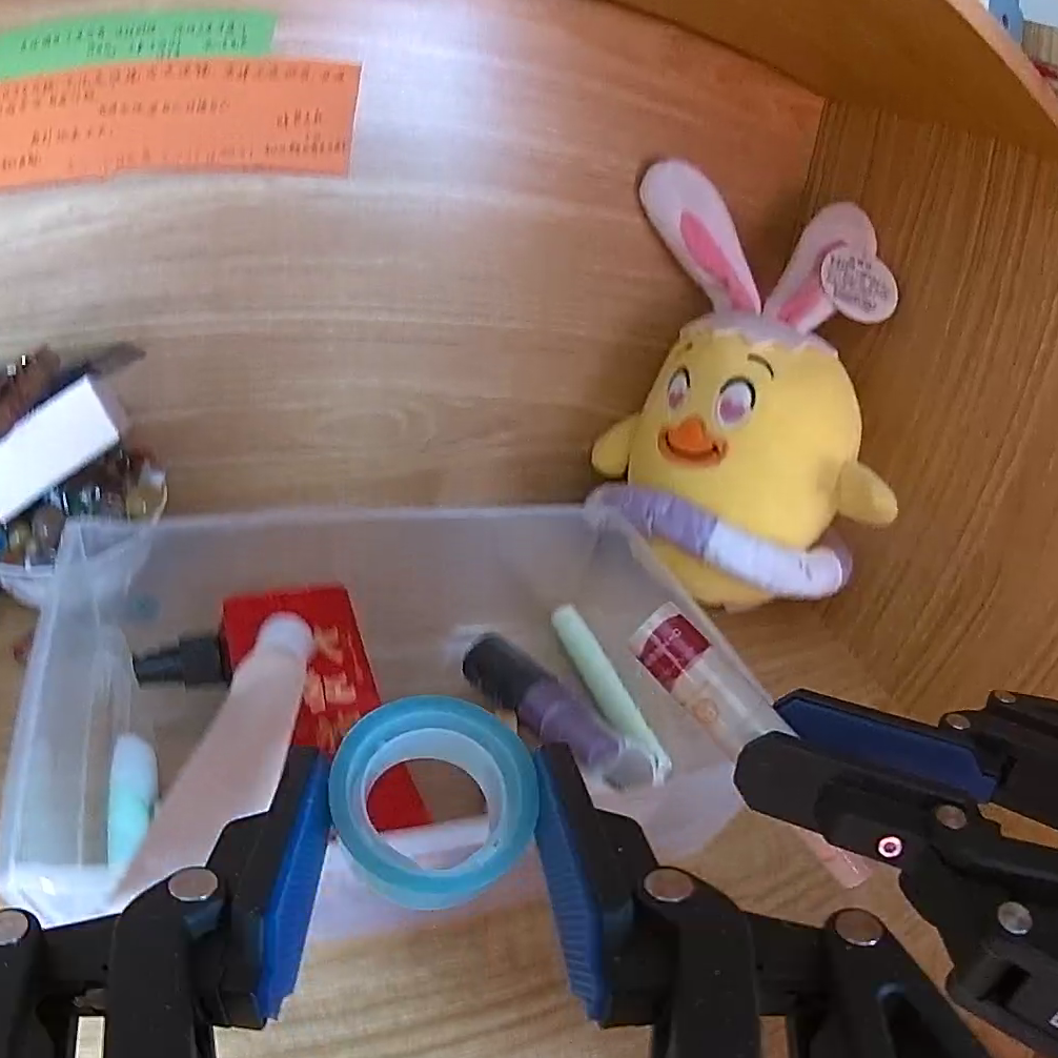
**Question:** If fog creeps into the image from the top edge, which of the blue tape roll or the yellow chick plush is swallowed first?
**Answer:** the yellow chick plush

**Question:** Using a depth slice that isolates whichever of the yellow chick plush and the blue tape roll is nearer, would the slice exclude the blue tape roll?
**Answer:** no

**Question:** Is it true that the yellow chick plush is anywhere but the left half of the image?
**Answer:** yes

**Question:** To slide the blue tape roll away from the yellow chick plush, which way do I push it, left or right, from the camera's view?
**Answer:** left

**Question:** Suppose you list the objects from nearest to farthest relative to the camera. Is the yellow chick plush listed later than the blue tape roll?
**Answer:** yes

